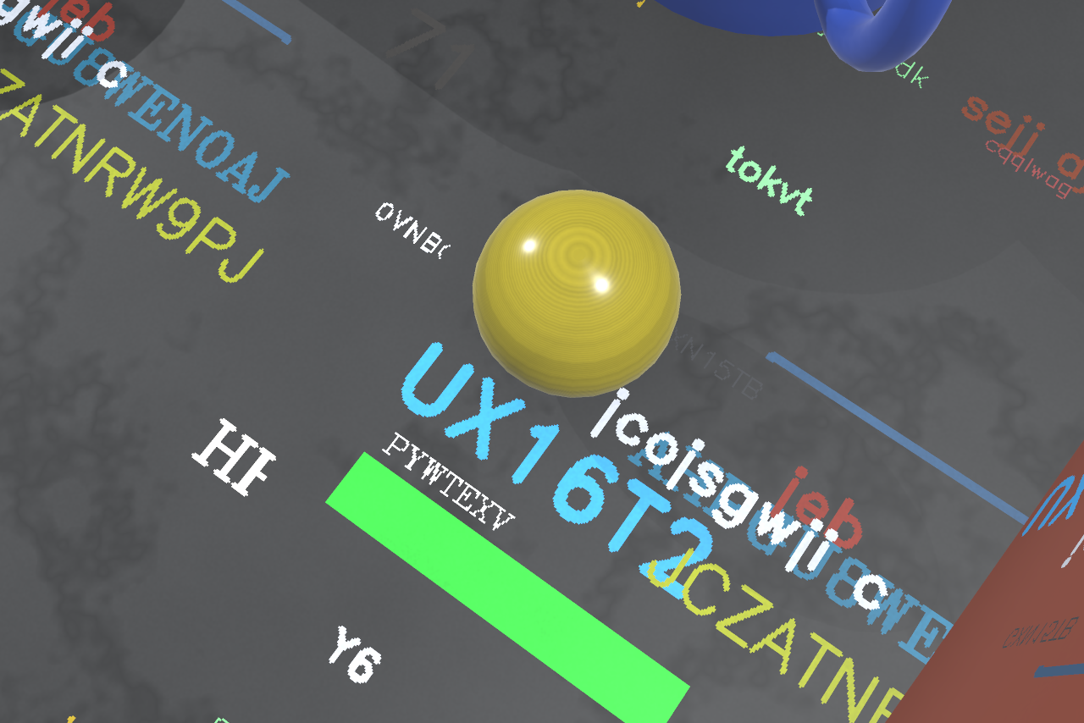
What distance separates the point at x=284, y=389 from the camera in centimetres? 23.9 centimeters
I'd like the distance from the camera to the point at x=859, y=41. [centimetres] 21.5 centimeters
How much distance separates the camera from the ball near x=576, y=293 in centimetres? 20.4 centimeters
Let me know the depth of the point at x=947, y=522. [centimetres] 23.1 centimeters
Tell me the distance from the viewpoint to the point at x=627, y=329. [centimetres] 20.8 centimeters
Could you estimate how far the point at x=489, y=300 is from the camera in centimetres? 21.3 centimeters
